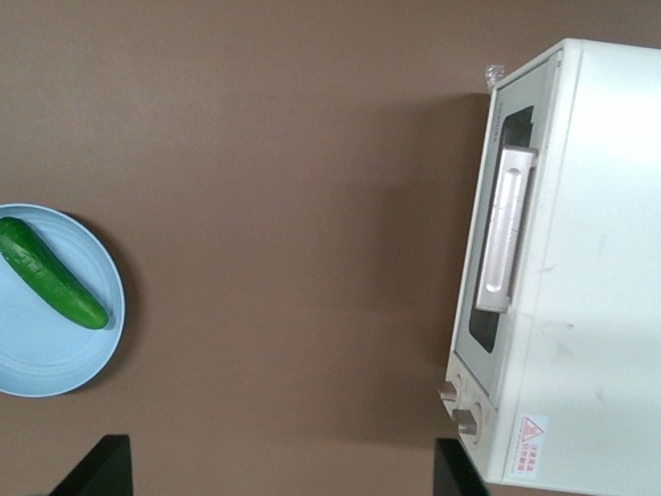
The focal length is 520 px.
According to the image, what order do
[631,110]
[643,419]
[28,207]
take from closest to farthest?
1. [631,110]
2. [643,419]
3. [28,207]

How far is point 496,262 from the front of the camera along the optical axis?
0.418 metres

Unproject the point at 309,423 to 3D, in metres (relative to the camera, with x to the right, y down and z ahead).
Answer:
(-0.026, 0.216, 0.626)

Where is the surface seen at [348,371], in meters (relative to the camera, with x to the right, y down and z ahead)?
(0.022, 0.150, 0.620)

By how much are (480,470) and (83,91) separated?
0.566m

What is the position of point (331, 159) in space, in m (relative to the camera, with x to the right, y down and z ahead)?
(0.001, -0.102, 0.594)

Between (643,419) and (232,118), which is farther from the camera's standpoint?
(232,118)

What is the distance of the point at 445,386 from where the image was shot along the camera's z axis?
56.0 centimetres

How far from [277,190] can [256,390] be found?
243mm

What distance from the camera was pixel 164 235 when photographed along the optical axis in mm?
596

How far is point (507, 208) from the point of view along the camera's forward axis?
413 millimetres

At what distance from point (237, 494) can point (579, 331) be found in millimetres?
457

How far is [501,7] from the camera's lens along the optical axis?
0.582 m

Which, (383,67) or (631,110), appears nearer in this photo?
(631,110)

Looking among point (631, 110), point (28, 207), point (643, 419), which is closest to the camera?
point (631, 110)

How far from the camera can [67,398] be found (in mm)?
612

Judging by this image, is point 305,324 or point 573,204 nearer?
point 573,204

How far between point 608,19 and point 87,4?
0.584 meters

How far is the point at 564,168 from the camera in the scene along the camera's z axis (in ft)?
1.281

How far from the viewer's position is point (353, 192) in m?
0.599

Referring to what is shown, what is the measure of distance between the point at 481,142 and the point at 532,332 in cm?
27.1

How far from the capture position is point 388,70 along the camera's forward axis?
586 millimetres

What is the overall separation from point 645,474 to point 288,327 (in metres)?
0.378
